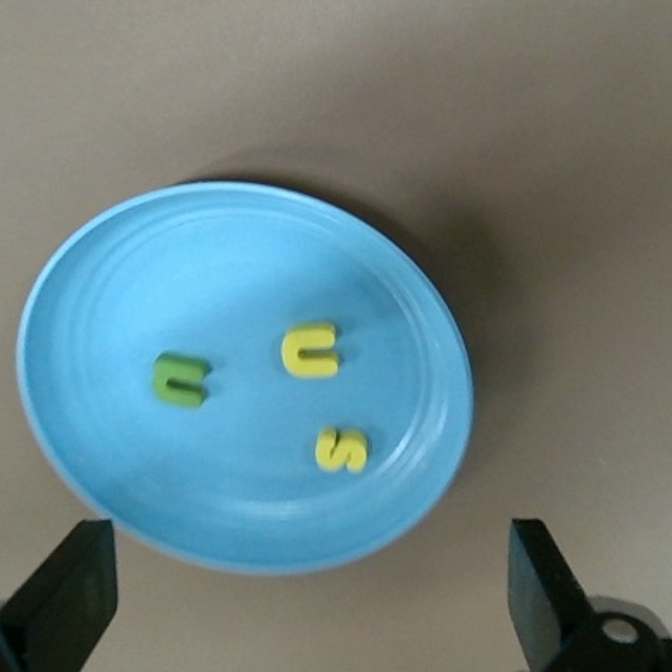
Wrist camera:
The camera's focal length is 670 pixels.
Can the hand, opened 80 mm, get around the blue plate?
No.
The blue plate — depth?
287 mm.
